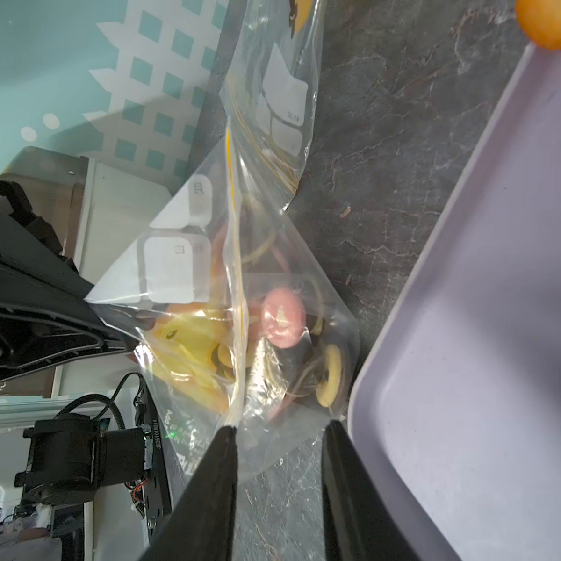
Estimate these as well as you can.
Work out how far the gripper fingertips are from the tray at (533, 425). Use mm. about 87 millimeters
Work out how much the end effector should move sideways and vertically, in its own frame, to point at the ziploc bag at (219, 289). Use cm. left by 2.4 centimeters, up by 2.5 centimeters
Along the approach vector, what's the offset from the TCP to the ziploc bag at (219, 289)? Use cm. about 4.8 centimeters
